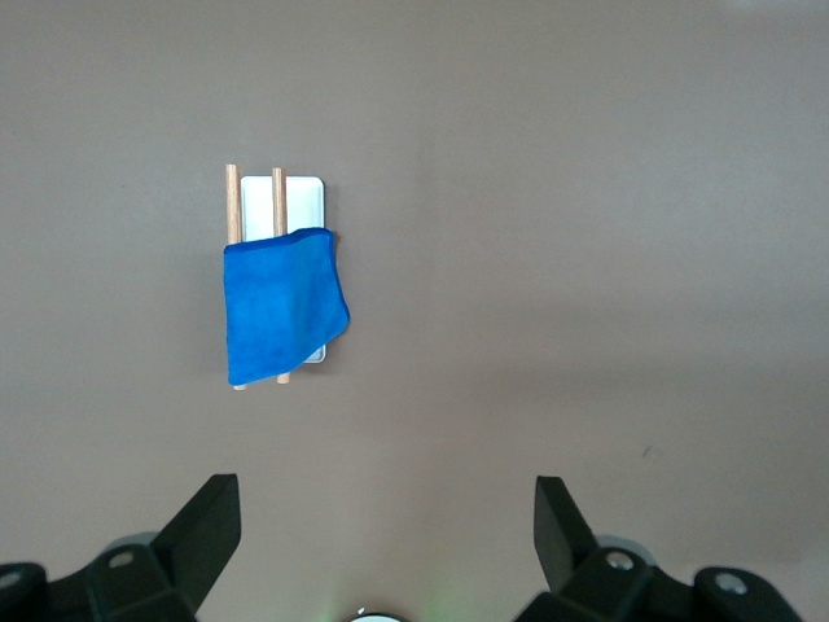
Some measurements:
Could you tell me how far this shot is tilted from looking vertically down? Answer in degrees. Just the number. 7
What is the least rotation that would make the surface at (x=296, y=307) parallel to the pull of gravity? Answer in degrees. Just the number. 20
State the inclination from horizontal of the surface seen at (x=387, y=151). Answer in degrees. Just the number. 0
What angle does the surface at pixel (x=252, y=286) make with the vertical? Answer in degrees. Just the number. 63
